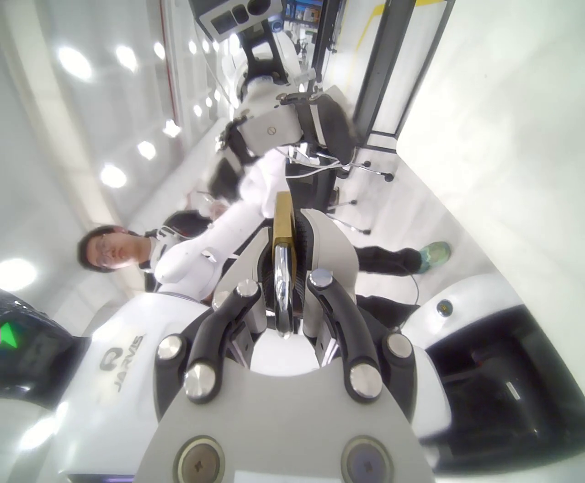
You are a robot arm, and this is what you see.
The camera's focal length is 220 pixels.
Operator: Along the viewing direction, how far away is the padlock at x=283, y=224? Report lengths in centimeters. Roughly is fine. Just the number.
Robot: 10
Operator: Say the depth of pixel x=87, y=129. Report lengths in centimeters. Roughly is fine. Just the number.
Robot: 283
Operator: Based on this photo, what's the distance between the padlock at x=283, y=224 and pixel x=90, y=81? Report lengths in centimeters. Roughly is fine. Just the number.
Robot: 423
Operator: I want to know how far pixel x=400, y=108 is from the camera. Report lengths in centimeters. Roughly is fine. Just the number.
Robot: 158
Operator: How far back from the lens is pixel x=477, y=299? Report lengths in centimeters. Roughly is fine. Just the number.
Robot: 54
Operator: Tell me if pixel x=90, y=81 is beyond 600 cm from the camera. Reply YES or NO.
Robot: NO
